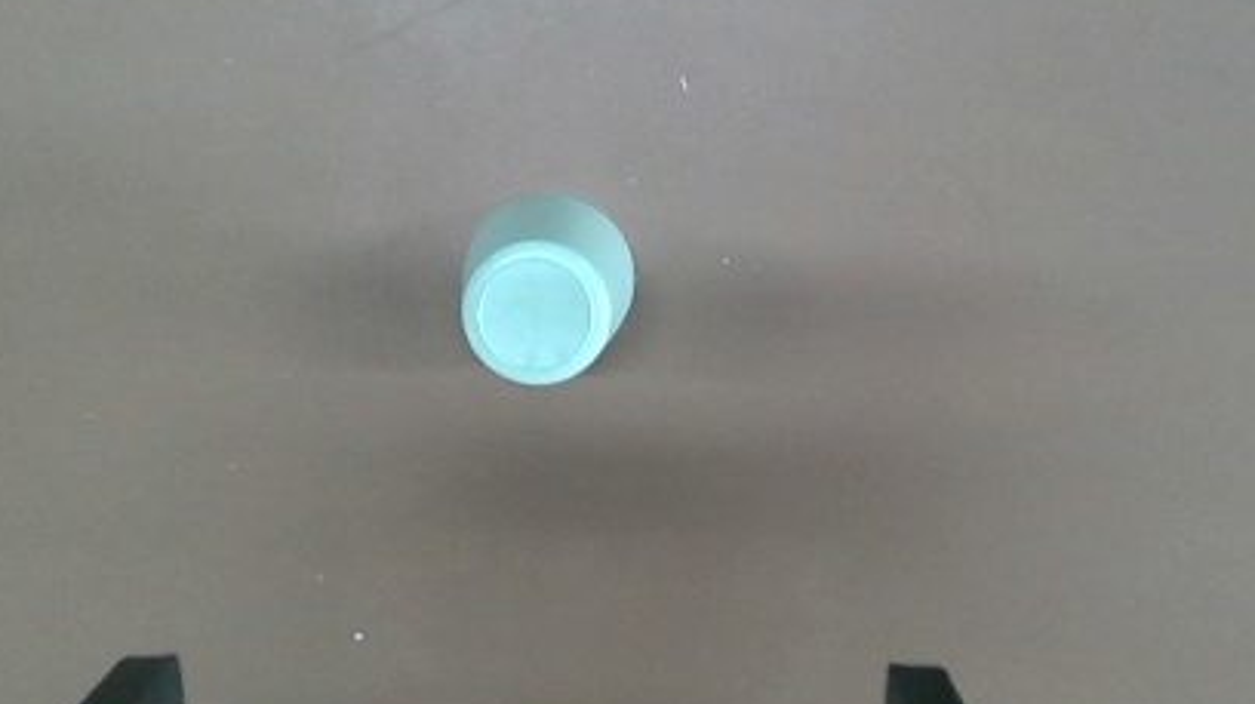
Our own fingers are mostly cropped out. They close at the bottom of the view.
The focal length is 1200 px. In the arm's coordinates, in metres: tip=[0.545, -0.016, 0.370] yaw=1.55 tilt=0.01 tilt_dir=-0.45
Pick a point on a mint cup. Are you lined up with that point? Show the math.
Mint cup: at (542, 293)
Where the gripper would land: (594, 320)
Error right in the image ≈ -0.018 m
Error up in the image ≈ 0.011 m
Image right, in the arm's axes = (cos(yaw), sin(yaw)) = (cos(1.55), sin(1.55)) = (0.021, 1.000)
Image up, in the arm's axes = (-sin(yaw), cos(yaw)) = (-1.000, 0.021)
Move = error right · image right + error up · image up = -0.018 · (0.021, 1.000) + 0.011 · (-1.000, 0.021) = (-0.011, -0.018) m
Goal = tip + move = (0.545, -0.016) + (-0.011, -0.018) = (0.534, -0.034) m
Length of the move = √((-0.011)² + (-0.018)²) = 0.021 m
Lined up (within 0.02 m)? 0.021 ≥ 0.02, so no
